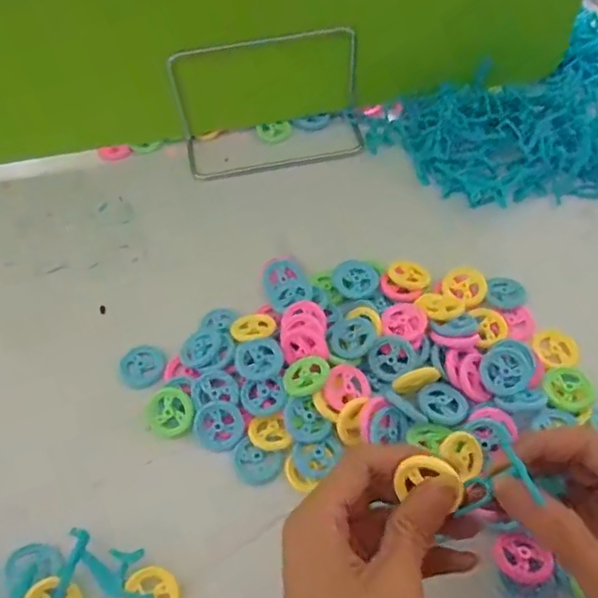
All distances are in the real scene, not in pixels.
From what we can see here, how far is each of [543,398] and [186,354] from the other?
0.730 feet

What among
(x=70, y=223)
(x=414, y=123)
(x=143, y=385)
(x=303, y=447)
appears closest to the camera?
(x=303, y=447)

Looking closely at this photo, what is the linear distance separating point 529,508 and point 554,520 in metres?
0.010

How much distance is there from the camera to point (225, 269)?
0.449 metres

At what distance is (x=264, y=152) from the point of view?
505mm

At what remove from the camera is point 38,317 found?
0.411 meters

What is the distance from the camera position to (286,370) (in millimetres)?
357

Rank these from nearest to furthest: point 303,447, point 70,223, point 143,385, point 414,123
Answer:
point 303,447
point 143,385
point 70,223
point 414,123

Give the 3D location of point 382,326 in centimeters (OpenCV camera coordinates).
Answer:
(5.3, 1.8, 37.0)

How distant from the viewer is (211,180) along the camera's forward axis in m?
0.492

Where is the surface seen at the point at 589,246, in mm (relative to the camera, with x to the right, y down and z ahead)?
(216, -39, 431)

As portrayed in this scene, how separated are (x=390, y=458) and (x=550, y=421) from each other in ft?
0.436

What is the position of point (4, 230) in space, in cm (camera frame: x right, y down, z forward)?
(-22.8, -5.3, 44.7)

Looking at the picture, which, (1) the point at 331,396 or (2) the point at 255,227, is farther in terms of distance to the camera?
(2) the point at 255,227

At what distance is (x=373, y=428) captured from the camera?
1.101ft

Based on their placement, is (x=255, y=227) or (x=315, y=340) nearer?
(x=315, y=340)

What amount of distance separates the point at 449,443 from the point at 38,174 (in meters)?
0.378

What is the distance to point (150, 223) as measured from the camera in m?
0.464

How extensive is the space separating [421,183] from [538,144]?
0.313ft

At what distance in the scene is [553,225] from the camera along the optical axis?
0.442m

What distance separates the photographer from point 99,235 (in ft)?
1.477

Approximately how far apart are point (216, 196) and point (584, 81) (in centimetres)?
33.4

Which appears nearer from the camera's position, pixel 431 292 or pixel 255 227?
pixel 431 292
